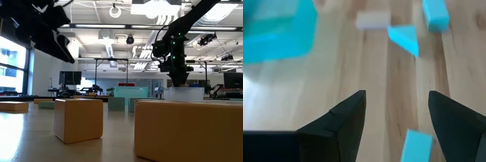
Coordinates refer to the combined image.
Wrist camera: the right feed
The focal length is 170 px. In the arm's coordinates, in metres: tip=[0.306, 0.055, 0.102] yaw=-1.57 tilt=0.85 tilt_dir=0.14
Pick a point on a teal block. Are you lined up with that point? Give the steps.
Teal block: pixel (416, 145)
Going straight down, the gripper lands at: (407, 128)
Error right in the picture ≈ 0.010 m
Error up in the picture ≈ -0.020 m
Picture right, in the arm's axes = (cos(yaw), sin(yaw)) = (cos(-1.57), sin(-1.57)) = (0.001, -1.000)
Picture up, in the arm's axes = (-sin(yaw), cos(yaw)) = (1.000, 0.001)
Move = error right * picture right + error up * picture up = 0.010 * (0.001, -1.000) + (-0.020) * (1.000, 0.001) = (-0.020, -0.010) m
Target = tip + move = (0.306, 0.055) + (-0.020, -0.010) = (0.286, 0.045) m
Distance to move = sqrt((-0.020)^2 + (-0.010)^2) = 0.022 m
Lined up (within 0.02 m)? 0.022 >= 0.02, so no
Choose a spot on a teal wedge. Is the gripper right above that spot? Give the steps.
Teal wedge: pixel (406, 38)
Going straight down, the gripper lands at: (407, 128)
Error right in the picture ≈ 0.005 m
Error up in the picture ≈ 0.121 m
Picture right, in the arm's axes = (cos(yaw), sin(yaw)) = (cos(-1.57), sin(-1.57)) = (0.001, -1.000)
Picture up, in the arm's axes = (-sin(yaw), cos(yaw)) = (1.000, 0.001)
Move = error right * picture right + error up * picture up = 0.005 * (0.001, -1.000) + 0.121 * (1.000, 0.001) = (0.121, -0.005) m
Target = tip + move = (0.306, 0.055) + (0.121, -0.005) = (0.427, 0.050) m
Distance to move = sqrt(0.121^2 + (-0.005)^2) = 0.121 m
Lined up (within 0.02 m)? 0.121 >= 0.02, so no
